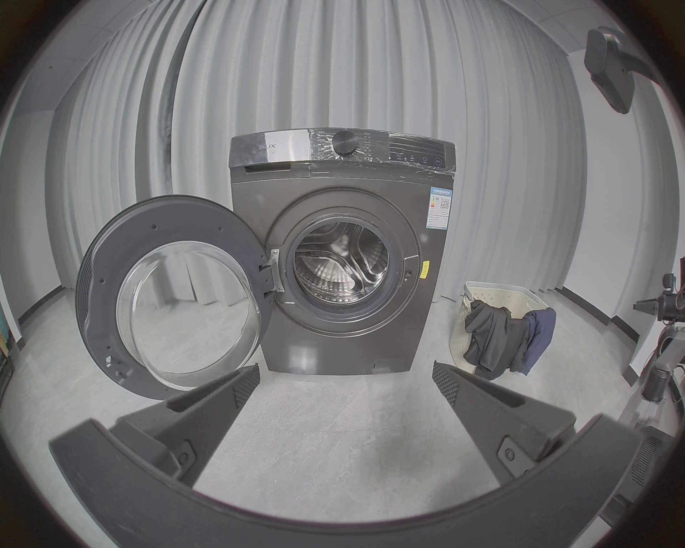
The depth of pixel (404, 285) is 54.0cm.
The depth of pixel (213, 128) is 70.9cm.
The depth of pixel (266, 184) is 41.5cm.
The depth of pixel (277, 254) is 49.6cm.
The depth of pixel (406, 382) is 66.7cm.
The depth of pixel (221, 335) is 85.3cm.
